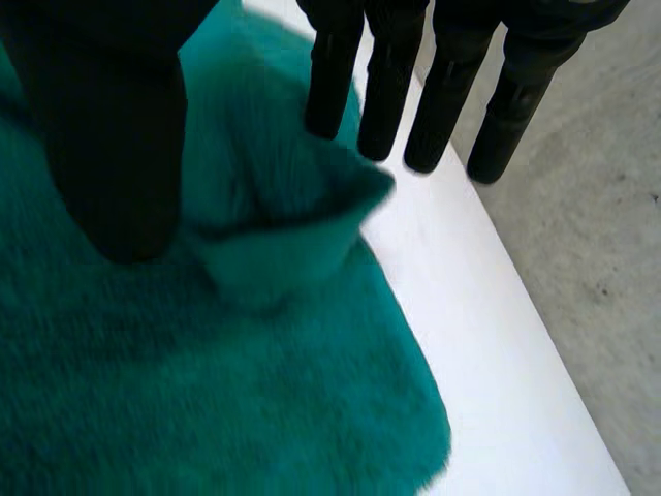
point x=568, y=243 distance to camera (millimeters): 499
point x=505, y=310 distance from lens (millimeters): 416
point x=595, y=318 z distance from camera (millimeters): 478
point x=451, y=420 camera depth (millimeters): 241
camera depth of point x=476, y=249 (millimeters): 437
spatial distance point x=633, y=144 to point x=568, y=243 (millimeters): 131
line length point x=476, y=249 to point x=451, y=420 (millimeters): 236
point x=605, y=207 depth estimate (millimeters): 476
